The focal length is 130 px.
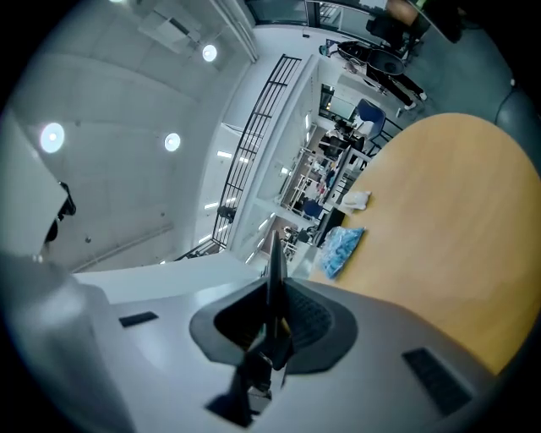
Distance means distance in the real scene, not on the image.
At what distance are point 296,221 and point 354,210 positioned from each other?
11.279 feet

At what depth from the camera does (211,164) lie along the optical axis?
187.69 inches

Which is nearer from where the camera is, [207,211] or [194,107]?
[194,107]

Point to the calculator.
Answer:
[274,271]

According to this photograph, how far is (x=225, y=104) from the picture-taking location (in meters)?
3.631

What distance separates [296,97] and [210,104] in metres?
2.823

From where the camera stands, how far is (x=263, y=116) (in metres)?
3.582

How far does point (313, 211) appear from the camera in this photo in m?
3.375

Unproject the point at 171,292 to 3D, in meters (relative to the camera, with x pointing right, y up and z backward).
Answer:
(-1.489, -1.122, -1.402)

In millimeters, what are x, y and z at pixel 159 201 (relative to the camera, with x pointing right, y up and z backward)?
(-3900, 467, -3513)

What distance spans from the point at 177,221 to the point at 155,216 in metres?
0.989

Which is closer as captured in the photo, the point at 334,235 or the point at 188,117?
the point at 334,235

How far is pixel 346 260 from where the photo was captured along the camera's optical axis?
0.466m

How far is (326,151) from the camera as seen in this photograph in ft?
8.386

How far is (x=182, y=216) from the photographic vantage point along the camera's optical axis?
4.674 m

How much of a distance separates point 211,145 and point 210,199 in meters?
2.474

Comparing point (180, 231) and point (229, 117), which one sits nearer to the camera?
point (229, 117)

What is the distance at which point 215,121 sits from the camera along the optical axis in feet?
12.484
